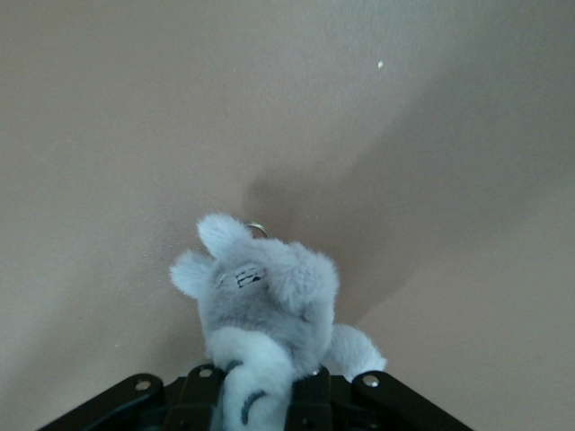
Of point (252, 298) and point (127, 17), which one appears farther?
point (127, 17)

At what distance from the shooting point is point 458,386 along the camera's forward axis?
0.22 meters

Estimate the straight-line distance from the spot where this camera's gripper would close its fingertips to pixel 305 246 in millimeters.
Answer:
63

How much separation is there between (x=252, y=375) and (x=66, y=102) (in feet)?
0.60

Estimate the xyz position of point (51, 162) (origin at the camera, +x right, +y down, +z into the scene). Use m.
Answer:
(-0.140, -0.032, 0.202)

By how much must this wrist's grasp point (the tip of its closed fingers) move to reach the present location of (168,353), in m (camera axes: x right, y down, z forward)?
(-0.067, 0.028, 0.058)

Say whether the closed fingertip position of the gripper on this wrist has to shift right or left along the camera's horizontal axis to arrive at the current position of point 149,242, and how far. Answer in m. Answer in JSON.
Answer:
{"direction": "left", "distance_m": 0.073}

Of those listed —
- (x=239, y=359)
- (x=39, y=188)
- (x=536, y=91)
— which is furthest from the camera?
(x=39, y=188)

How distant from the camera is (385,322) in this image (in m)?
0.21

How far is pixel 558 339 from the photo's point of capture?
8.26 inches

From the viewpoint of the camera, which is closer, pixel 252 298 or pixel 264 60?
pixel 252 298

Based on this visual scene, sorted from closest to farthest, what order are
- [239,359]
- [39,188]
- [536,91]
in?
[239,359], [536,91], [39,188]

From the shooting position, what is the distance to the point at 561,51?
179mm

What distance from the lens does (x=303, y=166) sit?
19.7cm

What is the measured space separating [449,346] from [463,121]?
135 millimetres

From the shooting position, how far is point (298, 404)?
0.09 metres

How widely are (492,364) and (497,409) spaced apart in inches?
1.28

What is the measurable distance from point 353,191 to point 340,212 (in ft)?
0.04

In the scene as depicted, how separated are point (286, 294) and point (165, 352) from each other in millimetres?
140

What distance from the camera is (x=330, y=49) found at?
0.605 feet

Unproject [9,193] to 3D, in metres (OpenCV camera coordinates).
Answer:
(-0.168, -0.014, 0.207)

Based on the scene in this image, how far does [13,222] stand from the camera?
21.0 centimetres

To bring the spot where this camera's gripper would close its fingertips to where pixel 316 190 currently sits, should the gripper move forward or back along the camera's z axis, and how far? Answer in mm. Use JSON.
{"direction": "forward", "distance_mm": 36}

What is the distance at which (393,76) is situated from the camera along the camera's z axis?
18.6 cm

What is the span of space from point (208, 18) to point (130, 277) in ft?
0.51

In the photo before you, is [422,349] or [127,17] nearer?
[127,17]

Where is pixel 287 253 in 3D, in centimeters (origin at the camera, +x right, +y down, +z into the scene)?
(-0.1, 1.4, 13.6)
